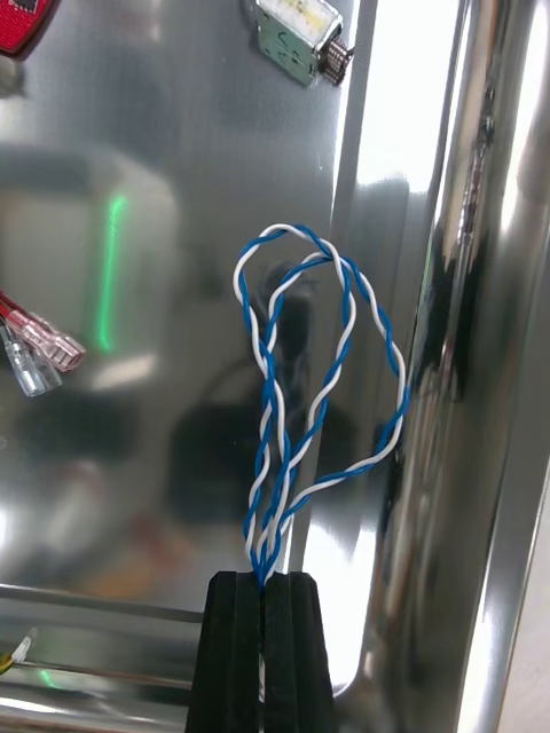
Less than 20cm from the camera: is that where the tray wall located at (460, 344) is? yes
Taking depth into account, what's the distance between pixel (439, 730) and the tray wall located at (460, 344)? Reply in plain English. From pixel (439, 730) to the tray wall located at (460, 344) it is 0.108m.
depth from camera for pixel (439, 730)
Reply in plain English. In this image, the depth of pixel (439, 730) is roughly 0.124m.
